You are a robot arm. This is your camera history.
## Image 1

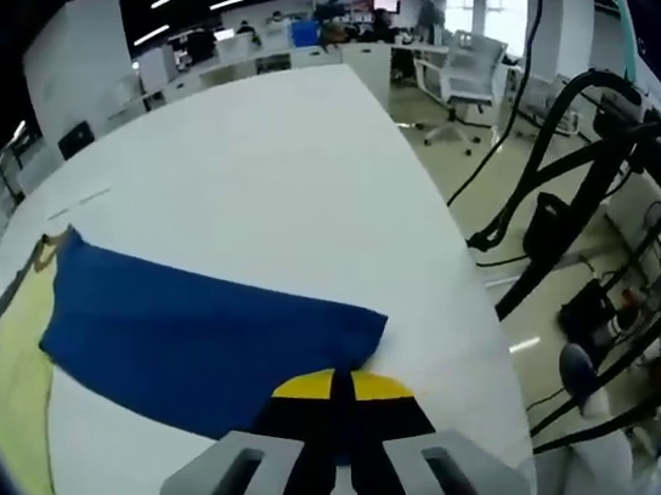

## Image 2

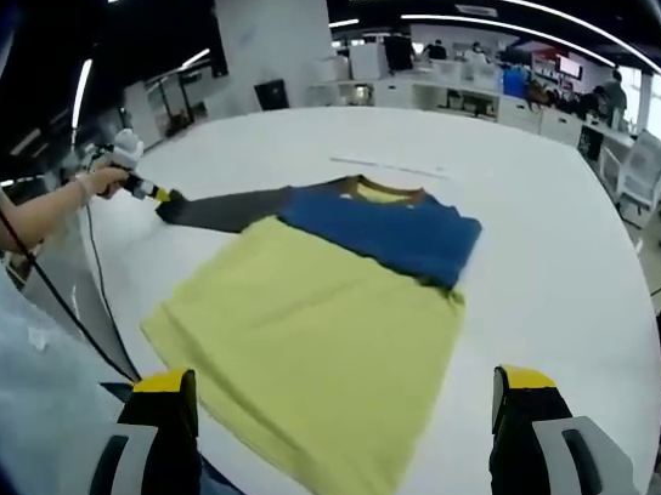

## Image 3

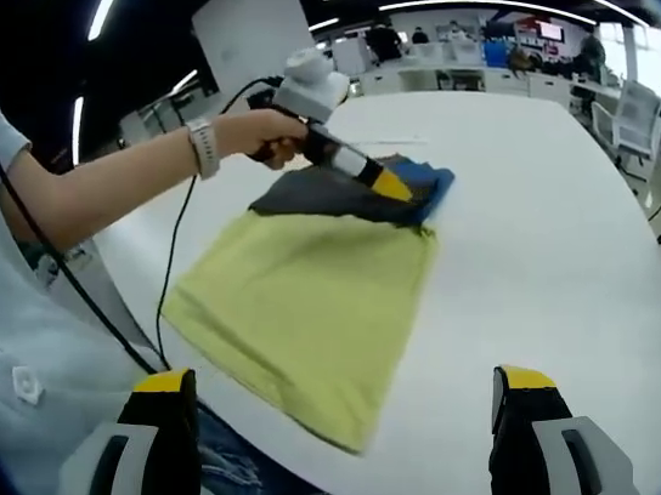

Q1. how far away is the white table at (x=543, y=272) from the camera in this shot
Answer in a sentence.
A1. In camera coordinates, the white table at (x=543, y=272) has a depth of 0.197 meters.

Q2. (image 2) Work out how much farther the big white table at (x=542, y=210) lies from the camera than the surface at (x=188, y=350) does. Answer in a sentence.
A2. The distance from the camera to the big white table at (x=542, y=210) exceeds that to the surface at (x=188, y=350) by 0.095 meters.

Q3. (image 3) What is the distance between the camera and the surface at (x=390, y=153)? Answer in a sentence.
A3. The z-distance from the camera to the surface at (x=390, y=153) is 0.486 meters.

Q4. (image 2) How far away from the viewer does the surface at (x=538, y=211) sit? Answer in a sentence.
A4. The estimated depth of the surface at (x=538, y=211) from the camera is 0.349 meters.

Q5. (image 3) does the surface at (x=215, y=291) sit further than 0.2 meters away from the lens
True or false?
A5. true

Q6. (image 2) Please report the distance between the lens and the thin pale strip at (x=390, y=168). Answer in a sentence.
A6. Along the camera's viewing axis, the thin pale strip at (x=390, y=168) is 0.520 meters out.

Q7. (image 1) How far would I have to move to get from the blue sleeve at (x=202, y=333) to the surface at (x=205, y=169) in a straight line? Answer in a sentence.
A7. Taking depth into account, the blue sleeve at (x=202, y=333) and the surface at (x=205, y=169) are 0.211 meters apart.

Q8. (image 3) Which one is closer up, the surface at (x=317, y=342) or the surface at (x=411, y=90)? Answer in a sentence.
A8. Between the surface at (x=317, y=342) and the surface at (x=411, y=90), the lens is nearest to the surface at (x=317, y=342).

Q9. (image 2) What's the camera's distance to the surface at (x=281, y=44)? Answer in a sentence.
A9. The depth of the surface at (x=281, y=44) is 2.284 meters.

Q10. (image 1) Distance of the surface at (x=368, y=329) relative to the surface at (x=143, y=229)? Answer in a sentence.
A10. The actual distance between the surface at (x=143, y=229) and the surface at (x=368, y=329) is close to 0.235 meters.

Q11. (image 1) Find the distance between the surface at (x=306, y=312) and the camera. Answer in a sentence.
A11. Seen from the camera, the surface at (x=306, y=312) lies at a depth of 0.138 meters.

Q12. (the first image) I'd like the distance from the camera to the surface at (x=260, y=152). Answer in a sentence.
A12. Along the camera's viewing axis, the surface at (x=260, y=152) is 0.279 meters out.

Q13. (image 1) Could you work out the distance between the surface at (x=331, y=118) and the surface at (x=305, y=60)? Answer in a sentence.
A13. A string stretched from the surface at (x=331, y=118) to the surface at (x=305, y=60) would measure 1.843 meters.

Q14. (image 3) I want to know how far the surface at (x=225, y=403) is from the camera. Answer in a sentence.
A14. Looking through the camera, the surface at (x=225, y=403) is about 0.204 meters away.

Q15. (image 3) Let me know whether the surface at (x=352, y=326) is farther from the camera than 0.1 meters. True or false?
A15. true

